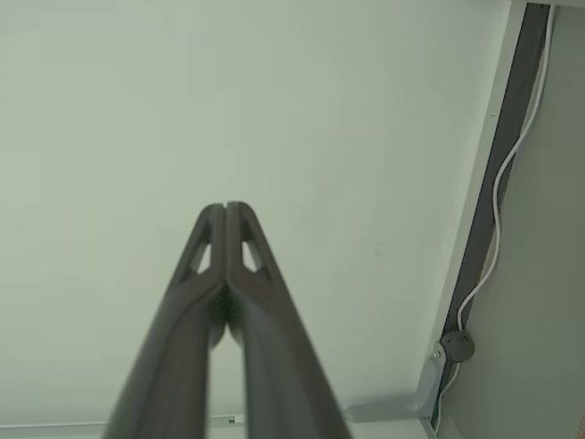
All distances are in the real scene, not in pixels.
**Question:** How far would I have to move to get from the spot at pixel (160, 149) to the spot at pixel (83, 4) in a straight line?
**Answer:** 22.8 cm

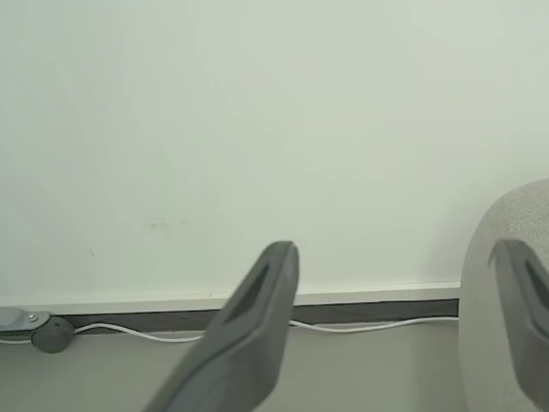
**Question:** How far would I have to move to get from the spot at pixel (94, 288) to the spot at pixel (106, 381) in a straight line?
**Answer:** 15.9 cm

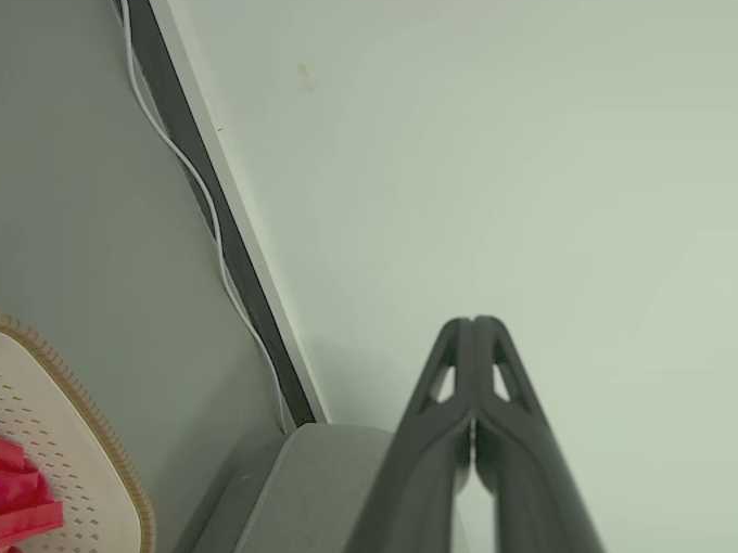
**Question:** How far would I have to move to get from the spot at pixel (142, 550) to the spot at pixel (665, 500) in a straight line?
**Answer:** 75.6 cm

